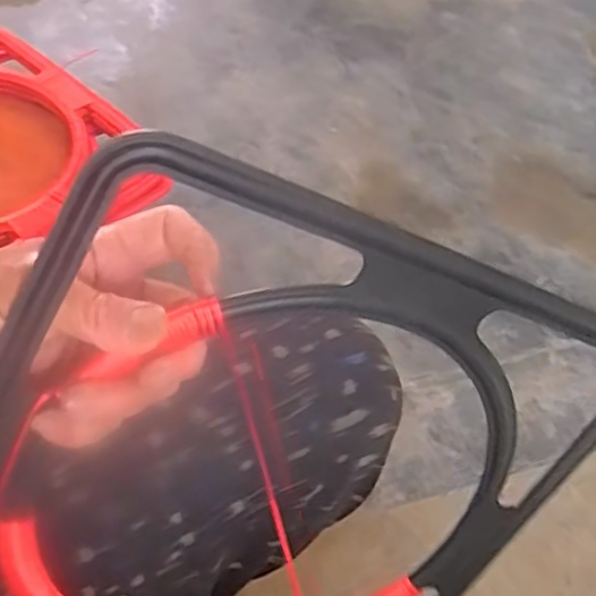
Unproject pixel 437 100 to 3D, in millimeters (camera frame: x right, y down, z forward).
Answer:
(271, -389, 1347)

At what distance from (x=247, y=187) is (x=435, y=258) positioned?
0.310 ft

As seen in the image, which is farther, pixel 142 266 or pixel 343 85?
pixel 343 85

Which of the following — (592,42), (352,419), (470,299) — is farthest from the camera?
(592,42)

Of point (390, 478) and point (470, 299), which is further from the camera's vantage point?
point (390, 478)

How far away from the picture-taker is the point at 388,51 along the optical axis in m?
1.407

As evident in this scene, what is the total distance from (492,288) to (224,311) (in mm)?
122

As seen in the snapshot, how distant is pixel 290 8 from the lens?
1463 millimetres

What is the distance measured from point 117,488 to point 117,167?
0.765 ft

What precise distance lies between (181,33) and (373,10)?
43.3 cm

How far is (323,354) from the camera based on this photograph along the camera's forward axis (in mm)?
465

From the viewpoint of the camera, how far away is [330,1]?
1479mm

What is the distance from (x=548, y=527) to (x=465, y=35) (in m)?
1.044

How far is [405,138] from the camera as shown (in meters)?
1.289

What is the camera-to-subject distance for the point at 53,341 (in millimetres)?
306

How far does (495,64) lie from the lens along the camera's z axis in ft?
4.719

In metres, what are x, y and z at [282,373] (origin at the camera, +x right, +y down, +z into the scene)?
(-0.011, 0.049, 0.455)

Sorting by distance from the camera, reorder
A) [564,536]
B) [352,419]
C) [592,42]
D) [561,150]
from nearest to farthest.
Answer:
1. [352,419]
2. [564,536]
3. [561,150]
4. [592,42]

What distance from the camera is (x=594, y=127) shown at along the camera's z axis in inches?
54.27

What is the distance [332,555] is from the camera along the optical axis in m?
0.819

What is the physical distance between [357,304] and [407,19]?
133.1cm

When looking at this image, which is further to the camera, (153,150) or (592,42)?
(592,42)

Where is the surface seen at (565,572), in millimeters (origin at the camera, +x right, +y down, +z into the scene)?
(302, 311, 849)
